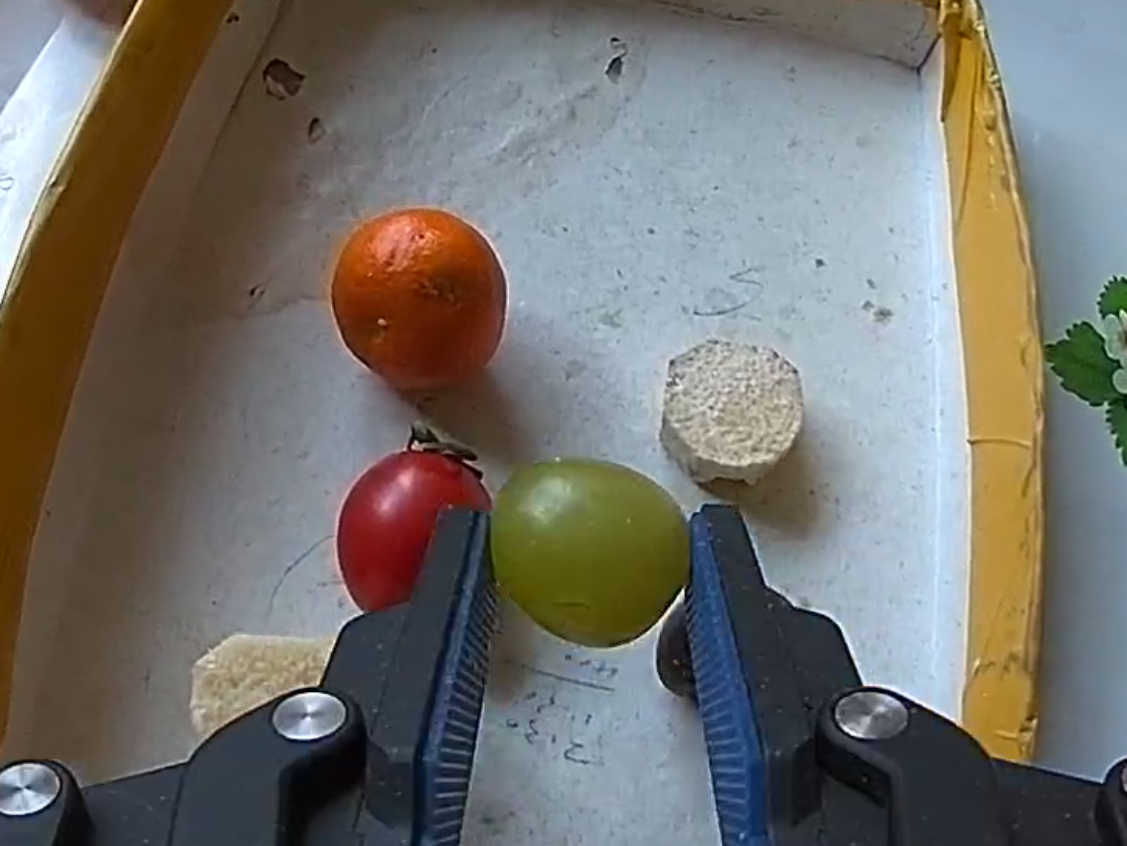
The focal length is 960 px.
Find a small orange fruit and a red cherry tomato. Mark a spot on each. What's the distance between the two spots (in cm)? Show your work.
Small orange fruit: at (413, 273), depth ~ 17.6 cm
Red cherry tomato: at (387, 519), depth ~ 16.1 cm
Offset across the image ~ 4.3 cm
Depth offset = 17.6 - 16.1 = 1.5 cm
Total distance = sqrt(offset across the image**2 + depth offset**2) = sqrt(4.3**2 + 1.5**2) = 4.6 cm
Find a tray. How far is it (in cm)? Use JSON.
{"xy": [697, 106], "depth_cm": 24.3}
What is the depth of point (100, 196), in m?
0.170
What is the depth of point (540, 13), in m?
0.248
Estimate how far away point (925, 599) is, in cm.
19.2
